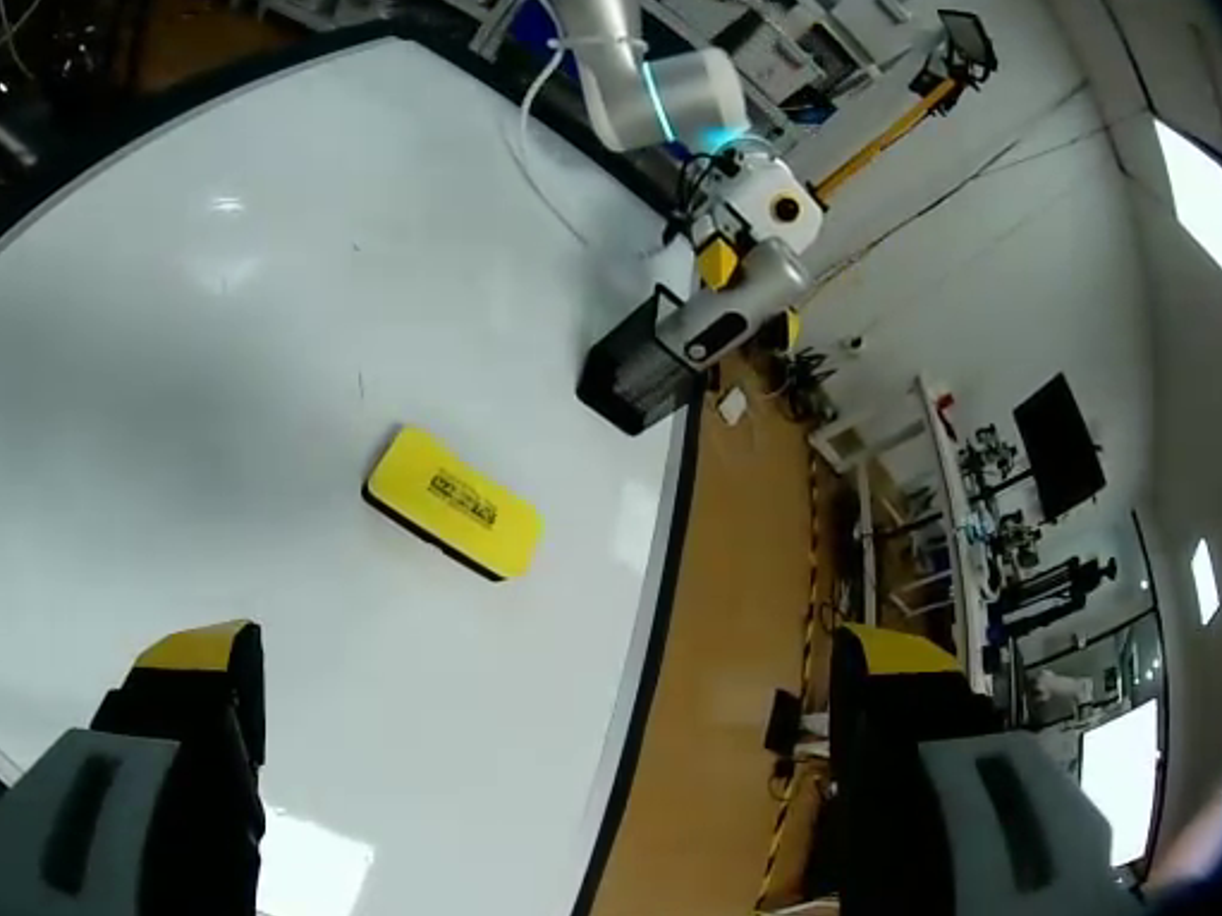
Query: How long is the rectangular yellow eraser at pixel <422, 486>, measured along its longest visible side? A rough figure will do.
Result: Roughly 11 cm.
